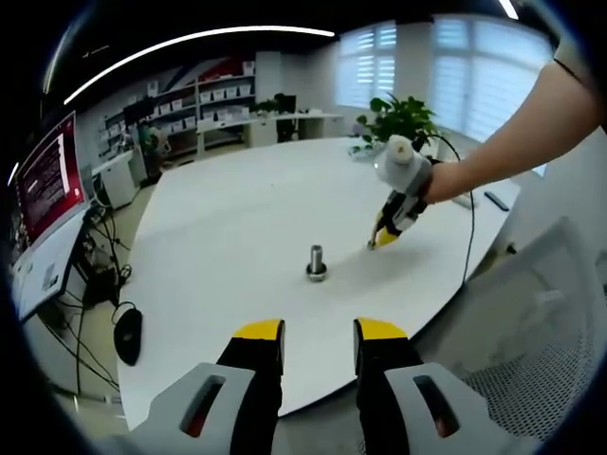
Tell me: the spot at x=412, y=117 or the spot at x=321, y=211, which is nearer the camera?
=> the spot at x=321, y=211
What's the as-the-crow-flies distance from the spot at x=193, y=214 to the spot at x=161, y=160? (Unit: inches)
=> Somewhere around 163.3 inches.
Give me the depth of the spot at x=193, y=214. (Unit: inches)
=> Roughly 20.0 inches.
How far does the spot at x=154, y=309 lie from the point of view of this shot? (Unit: inches)
=> It's roughly 10.3 inches from the lens.
